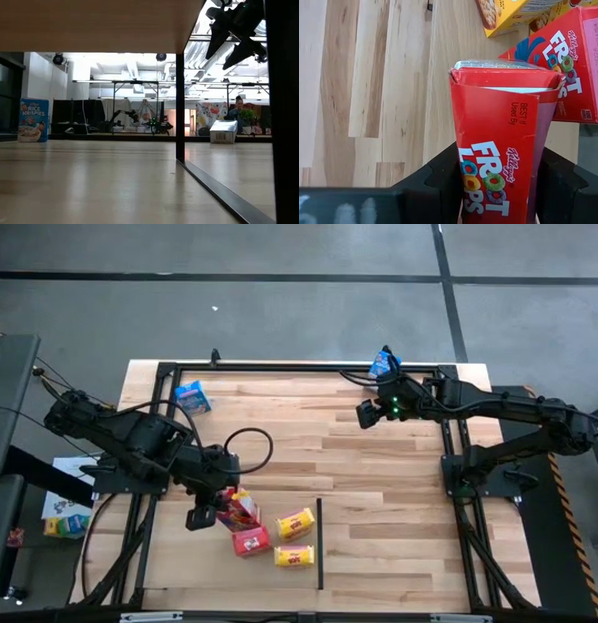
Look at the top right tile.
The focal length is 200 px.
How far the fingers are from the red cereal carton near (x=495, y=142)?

From the end effector fingertips to the red cereal carton near (x=495, y=142) it is 43mm.

